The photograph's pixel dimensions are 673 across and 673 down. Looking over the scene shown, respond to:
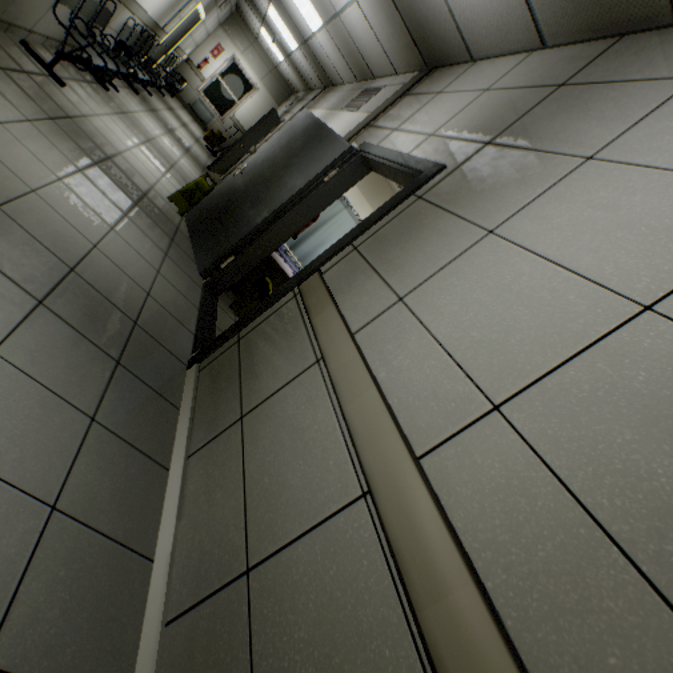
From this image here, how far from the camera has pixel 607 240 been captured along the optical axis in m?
1.51

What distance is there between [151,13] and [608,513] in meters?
9.56

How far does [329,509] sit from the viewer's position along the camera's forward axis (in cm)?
142

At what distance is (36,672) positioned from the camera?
1.16 m

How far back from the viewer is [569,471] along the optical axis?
3.53ft

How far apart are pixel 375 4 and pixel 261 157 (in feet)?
6.76

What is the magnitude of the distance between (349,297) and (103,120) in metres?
4.79

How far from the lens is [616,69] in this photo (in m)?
2.25

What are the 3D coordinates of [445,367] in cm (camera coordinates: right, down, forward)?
(38, 11, 155)

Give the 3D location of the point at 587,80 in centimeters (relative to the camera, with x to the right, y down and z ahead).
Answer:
(133, -137, 236)

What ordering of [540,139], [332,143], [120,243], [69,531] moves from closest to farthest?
[69,531], [540,139], [120,243], [332,143]

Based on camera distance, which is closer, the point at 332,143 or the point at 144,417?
the point at 144,417

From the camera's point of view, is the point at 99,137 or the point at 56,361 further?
the point at 99,137

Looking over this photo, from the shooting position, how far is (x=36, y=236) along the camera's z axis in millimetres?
2408

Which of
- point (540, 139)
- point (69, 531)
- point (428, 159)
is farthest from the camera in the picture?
point (428, 159)

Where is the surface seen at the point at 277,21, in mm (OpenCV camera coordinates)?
(-1347, -7097, 9381)

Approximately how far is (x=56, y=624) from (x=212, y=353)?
1844 millimetres

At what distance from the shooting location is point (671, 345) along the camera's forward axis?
3.75 feet

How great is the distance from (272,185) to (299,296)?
233 cm

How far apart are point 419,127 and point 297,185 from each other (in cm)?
130

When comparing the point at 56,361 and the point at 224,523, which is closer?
the point at 224,523

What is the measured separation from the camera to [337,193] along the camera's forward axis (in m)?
4.26

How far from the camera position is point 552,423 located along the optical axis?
118 cm
